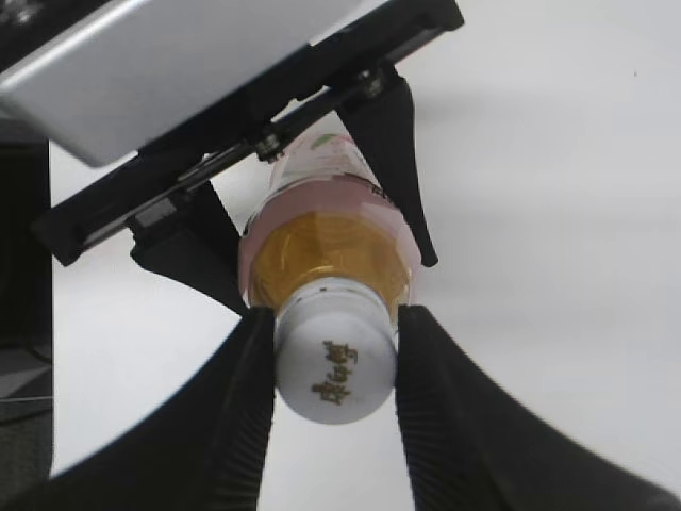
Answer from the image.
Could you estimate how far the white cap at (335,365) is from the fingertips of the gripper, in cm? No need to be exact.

1 centimeter

